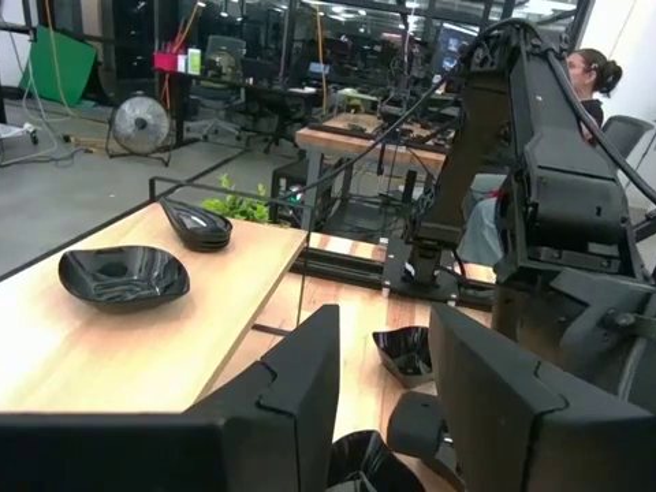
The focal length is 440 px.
> Is this statement false or true: the fan @ (140, 125) is smaller than the black mini plate @ (127, 278) in real life?
[A] false
[B] true
[A]
> Cutting the print down the middle and keeping only the left piece, would you still have most of the fan @ (140, 125)?
[A] yes
[B] no
[A]
> Suppose the image is mirrored across its horizontal midline. Is the fan @ (140, 125) then right or left of centre?
[A] left
[B] right
[A]
